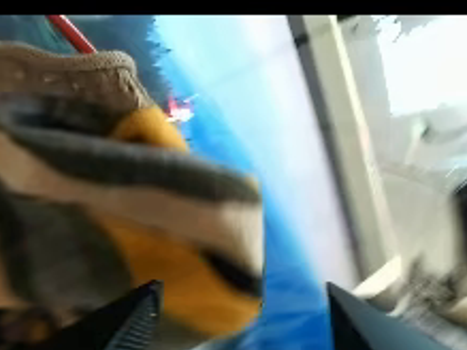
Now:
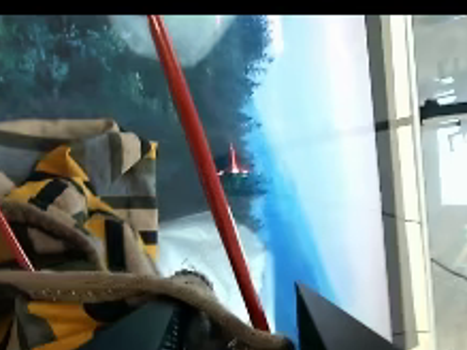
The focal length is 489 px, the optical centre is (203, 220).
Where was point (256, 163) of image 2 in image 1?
[169, 86]
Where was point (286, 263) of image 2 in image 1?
hidden
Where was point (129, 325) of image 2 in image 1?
on the gripper
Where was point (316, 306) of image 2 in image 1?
on the gripper
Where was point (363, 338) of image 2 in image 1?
on the gripper
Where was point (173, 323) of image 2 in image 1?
on the gripper
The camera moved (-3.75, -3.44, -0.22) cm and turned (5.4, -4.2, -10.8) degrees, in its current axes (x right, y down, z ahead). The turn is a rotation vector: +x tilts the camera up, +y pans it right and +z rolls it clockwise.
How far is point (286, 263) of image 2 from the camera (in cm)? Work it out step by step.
In image 1: hidden, so can't triangulate
Estimated depth ≈ 62.3 cm
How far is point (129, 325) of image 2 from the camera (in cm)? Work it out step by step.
In image 1: it moves with the camera, so can't triangulate
Estimated depth ≈ 12.7 cm
